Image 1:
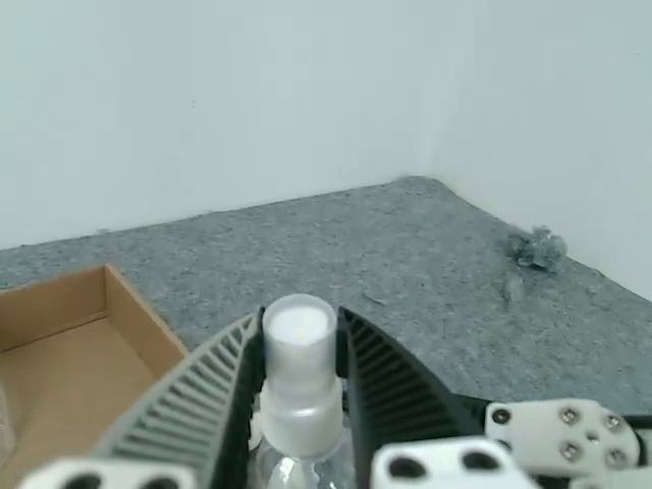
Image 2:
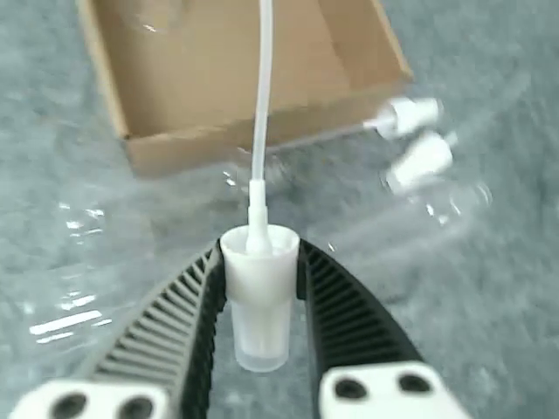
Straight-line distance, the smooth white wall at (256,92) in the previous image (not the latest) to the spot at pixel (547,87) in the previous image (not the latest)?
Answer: Approximately 34.4 centimeters.
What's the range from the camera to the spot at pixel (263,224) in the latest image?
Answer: That's 12.5 centimeters.
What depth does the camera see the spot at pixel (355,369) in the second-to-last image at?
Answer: That's 10.7 centimeters.
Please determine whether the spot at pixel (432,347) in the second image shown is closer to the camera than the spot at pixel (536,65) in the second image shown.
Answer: yes
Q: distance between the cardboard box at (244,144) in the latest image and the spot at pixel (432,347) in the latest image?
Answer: ~15.1 centimeters
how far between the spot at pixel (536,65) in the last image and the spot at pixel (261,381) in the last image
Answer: They're about 26.0 centimeters apart.
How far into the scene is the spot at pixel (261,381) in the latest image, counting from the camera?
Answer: About 19.9 centimeters from the camera.
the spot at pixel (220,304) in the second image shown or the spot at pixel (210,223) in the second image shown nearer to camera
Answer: Pretty sure it's the spot at pixel (220,304) in the second image shown.
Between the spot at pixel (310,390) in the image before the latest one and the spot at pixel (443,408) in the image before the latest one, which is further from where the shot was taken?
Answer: The spot at pixel (310,390) in the image before the latest one, I'd say.
